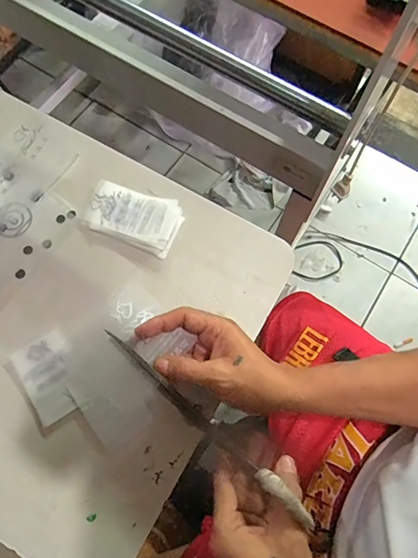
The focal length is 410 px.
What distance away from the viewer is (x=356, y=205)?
1339 millimetres

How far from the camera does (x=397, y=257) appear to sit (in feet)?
4.232

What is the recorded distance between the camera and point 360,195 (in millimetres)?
1350

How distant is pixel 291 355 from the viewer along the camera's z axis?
0.549m

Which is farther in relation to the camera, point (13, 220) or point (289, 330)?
point (289, 330)

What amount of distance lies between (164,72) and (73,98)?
964mm

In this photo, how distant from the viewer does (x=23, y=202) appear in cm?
48.5

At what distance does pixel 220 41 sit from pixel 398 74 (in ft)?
2.611

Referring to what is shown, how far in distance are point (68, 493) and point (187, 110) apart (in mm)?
526

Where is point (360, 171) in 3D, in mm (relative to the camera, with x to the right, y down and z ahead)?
(500, -355, 1361)

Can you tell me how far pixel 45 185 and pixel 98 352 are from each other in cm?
21.3

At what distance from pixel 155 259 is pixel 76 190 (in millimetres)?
133

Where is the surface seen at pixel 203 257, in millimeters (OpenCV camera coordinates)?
(-6, -24, 473)

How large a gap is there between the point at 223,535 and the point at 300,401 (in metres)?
0.124

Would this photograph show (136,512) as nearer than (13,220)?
Yes

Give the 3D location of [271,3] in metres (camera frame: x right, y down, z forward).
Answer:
(0.084, -0.373, 0.559)

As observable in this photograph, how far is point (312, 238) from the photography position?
51.05 inches

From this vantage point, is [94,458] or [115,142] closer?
[94,458]

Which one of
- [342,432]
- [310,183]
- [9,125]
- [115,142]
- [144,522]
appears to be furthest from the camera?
[115,142]

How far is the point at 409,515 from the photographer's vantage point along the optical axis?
328 millimetres

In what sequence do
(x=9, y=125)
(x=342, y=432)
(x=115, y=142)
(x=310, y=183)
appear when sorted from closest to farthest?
1. (x=342, y=432)
2. (x=9, y=125)
3. (x=310, y=183)
4. (x=115, y=142)

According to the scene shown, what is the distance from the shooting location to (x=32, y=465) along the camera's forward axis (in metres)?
0.402

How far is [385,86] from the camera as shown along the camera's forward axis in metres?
0.565
